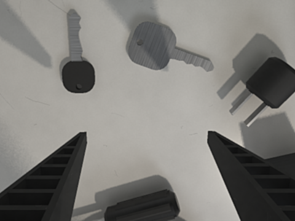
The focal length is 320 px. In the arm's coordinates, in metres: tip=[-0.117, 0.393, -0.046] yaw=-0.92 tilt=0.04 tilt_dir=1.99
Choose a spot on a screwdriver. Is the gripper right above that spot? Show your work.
Screwdriver: pixel (145, 208)
Spot straight below the gripper: (145, 110)
Offset right in the picture ≈ 0.001 m
Offset up in the picture ≈ -0.067 m
Picture right, in the arm's axes = (cos(yaw), sin(yaw)) = (cos(-0.92), sin(-0.92)) = (0.606, -0.796)
Picture up, in the arm's axes = (-sin(yaw), cos(yaw)) = (0.796, 0.606)
Move = offset right × picture right + offset up × picture up = 0.001 × (0.606, -0.796) + (-0.067) × (0.796, 0.606) = (-0.053, -0.041) m
Target = tip + move = (-0.117, 0.393) + (-0.053, -0.041) = (-0.170, 0.352) m
Distance to move = √((-0.053)² + (-0.041)²) = 0.067 m
Lined up (within 0.02 m)? 0.067 ≥ 0.02, so no
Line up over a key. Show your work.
Key: pixel (160, 48)
Spot straight below the gripper: (145, 110)
Offset right in the picture ≈ 0.009 m
Offset up in the picture ≈ 0.043 m
Picture right, in the arm's axes = (cos(yaw), sin(yaw)) = (cos(-0.92), sin(-0.92)) = (0.606, -0.796)
Picture up, in the arm's axes = (-sin(yaw), cos(yaw)) = (0.796, 0.606)
Move = offset right × picture right + offset up × picture up = 0.009 × (0.606, -0.796) + 0.043 × (0.796, 0.606) = (0.040, 0.019) m
Target = tip + move = (-0.117, 0.393) + (0.040, 0.019) = (-0.077, 0.412) m
Distance to move = √(0.040² + 0.019²) = 0.044 m
Lined up before the move (within 0.02 m)? 0.044 ≥ 0.02, so no
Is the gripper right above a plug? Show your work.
Plug: pixel (270, 86)
Spot straight below the gripper: (145, 110)
Offset right in the picture ≈ 0.071 m
Offset up in the picture ≈ 0.022 m
Picture right, in the arm's axes = (cos(yaw), sin(yaw)) = (cos(-0.92), sin(-0.92)) = (0.606, -0.796)
Picture up, in the arm's axes = (-sin(yaw), cos(yaw)) = (0.796, 0.606)
Move = offset right × picture right + offset up × picture up = 0.071 × (0.606, -0.796) + 0.022 × (0.796, 0.606) = (0.061, -0.043) m
Target = tip + move = (-0.117, 0.393) + (0.061, -0.043) = (-0.056, 0.350) m
Distance to move = √(0.061² + (-0.043)²) = 0.075 m
Lined up (within 0.02 m)? 0.075 ≥ 0.02, so no
